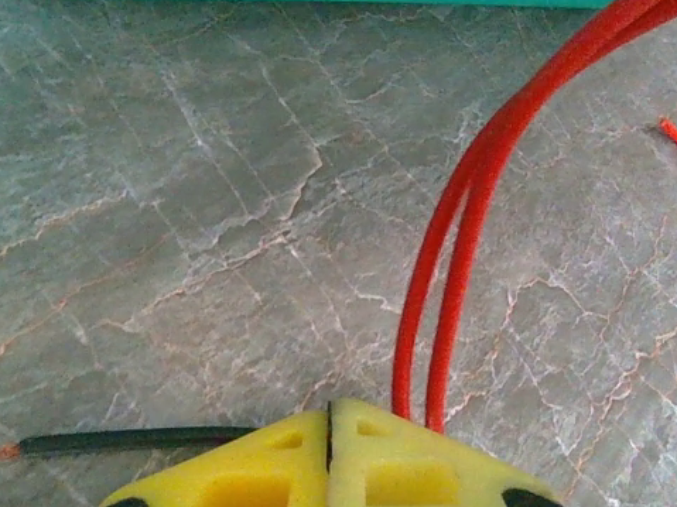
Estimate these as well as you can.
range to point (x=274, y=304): 11.0 centimetres
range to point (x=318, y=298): 11.4 centimetres
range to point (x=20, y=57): 9.9 centimetres
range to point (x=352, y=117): 12.8 centimetres
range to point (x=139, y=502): 6.3 centimetres
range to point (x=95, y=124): 10.2 centimetres
